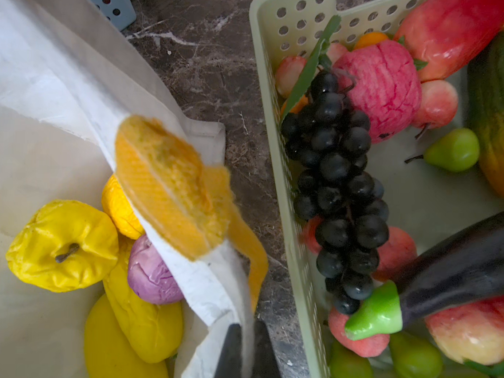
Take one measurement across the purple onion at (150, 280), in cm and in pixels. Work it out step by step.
Real size ≈ 4.7 cm
Edges: (131, 249), (165, 304)
Size in the image = √((165 - 131)² + (304 - 249)²) = 65 px
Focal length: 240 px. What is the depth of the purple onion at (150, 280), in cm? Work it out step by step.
Depth = focal length × real size / size in the image = 240 × 4.7 / 65 = 17.4 cm
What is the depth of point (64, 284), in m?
0.174
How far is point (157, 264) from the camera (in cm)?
17.7
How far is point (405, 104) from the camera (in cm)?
17.0
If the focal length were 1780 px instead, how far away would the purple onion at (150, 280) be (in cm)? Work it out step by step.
Depth = focal length × real size / size in the image = 1780 × 4.7 / 65 = 128.7 cm
